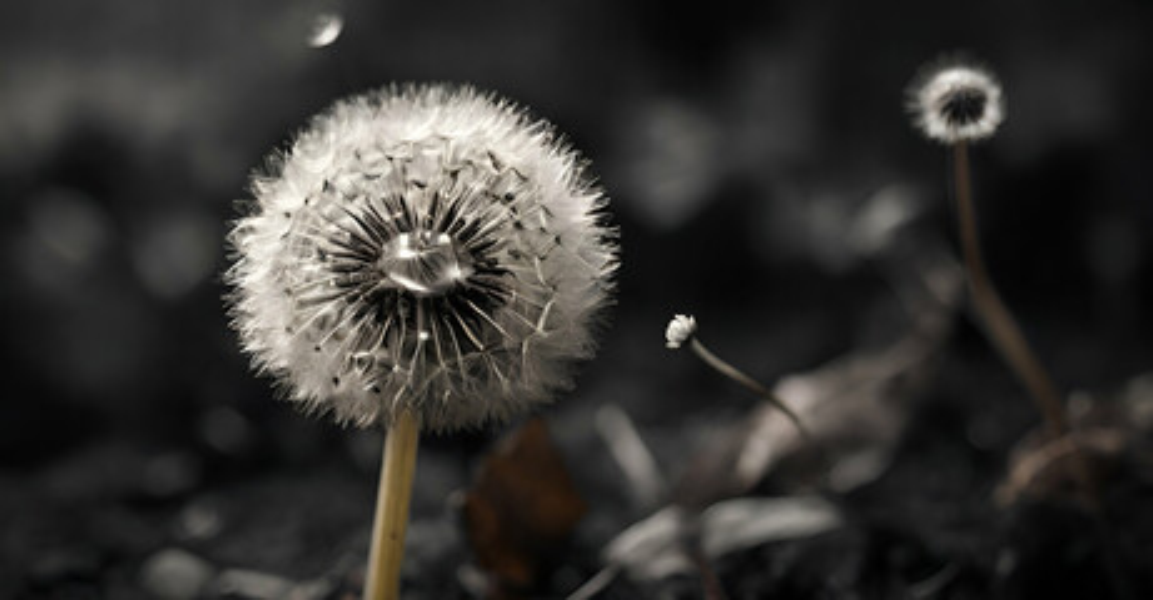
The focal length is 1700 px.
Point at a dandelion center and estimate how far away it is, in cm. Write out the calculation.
Location: (426, 263)
Edges: (381, 258), (471, 268)
Size in pixels = √((471 - 381)² + (268 - 258)²) = 91 px
Physical size ≈ 1.1 cm
Distance from the camera = focal length · physical size / size in pixels = 1700 · 1.1 / 91 = 20.5 cm
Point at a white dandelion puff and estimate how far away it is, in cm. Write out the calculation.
Location: (421, 261)
Edges: (231, 286), (611, 236)
Size in pixels = √((611 - 231)² + (286 - 236)²) = 383 px
Physical size ≈ 5.0 cm
Distance from the camera = focal length · physical size / size in pixels = 1700 · 5.0 / 383 = 22.2 cm
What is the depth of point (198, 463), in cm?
30.8
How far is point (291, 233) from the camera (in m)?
0.223
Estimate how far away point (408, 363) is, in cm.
21.7
